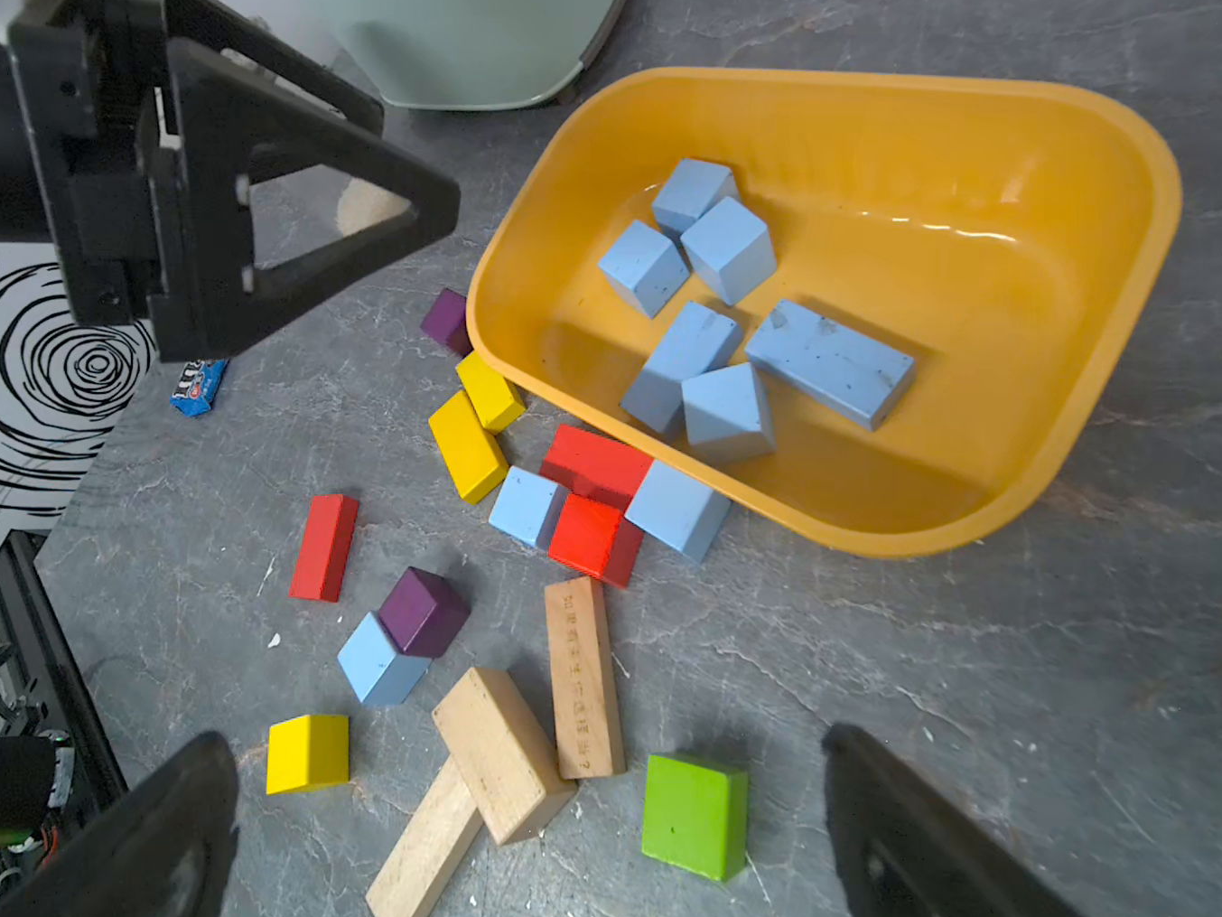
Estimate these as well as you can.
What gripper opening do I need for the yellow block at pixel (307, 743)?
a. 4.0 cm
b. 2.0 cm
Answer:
a
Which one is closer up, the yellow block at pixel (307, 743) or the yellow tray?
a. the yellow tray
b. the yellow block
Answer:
a
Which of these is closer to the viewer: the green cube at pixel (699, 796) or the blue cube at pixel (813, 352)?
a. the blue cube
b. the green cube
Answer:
b
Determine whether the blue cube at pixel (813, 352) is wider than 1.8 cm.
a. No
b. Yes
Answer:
b
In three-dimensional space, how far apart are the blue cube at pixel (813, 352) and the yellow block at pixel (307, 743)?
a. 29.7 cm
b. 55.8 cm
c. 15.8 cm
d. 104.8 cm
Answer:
a
